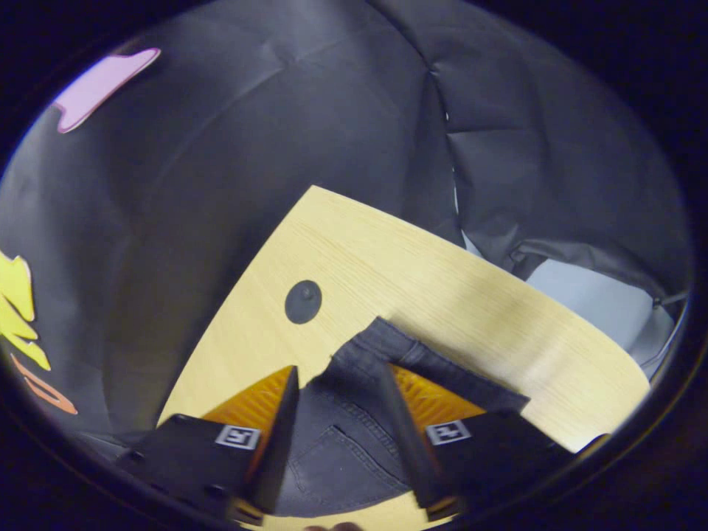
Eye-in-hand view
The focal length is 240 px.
- Tell me the distance from the camera to the table seen at [452, 294]. In mm, please. Digits only.
= 176
- What's the z-distance of the waistband seen at [445, 372] from the camera, in mm? Digits only.
= 143
- What's the range from the camera to the spot at [403, 306], in mm? Digits only.
= 196
- Give the depth of the spot at [226, 366] relative to the camera. In mm, please. Digits only.
= 294
- Which is the more faraway one, the spot at [475, 245] or the spot at [300, 240]?
= spot at [475, 245]
- I need to know which is nearer the camera, the spot at [391, 119] or the spot at [328, 99].
= spot at [328, 99]
- From where this photo was taken, how far away is the spot at [234, 327], in mm? Digits only.
= 321
- How far is it from the waistband seen at [445, 372] over to the table seen at [452, 294], in mm? Digits only.
= 68
